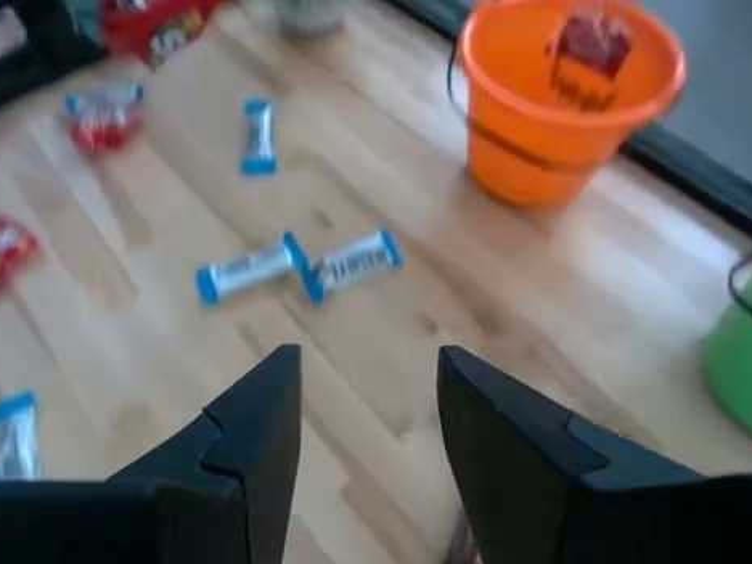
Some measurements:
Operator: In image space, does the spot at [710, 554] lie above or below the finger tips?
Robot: below
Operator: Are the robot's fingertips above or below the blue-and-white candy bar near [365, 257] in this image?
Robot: below
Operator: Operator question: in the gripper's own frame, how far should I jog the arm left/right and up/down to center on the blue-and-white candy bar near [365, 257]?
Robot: 1.6 centimetres to the right, then 8.0 centimetres down
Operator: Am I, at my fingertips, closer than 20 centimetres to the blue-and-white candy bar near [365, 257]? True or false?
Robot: false
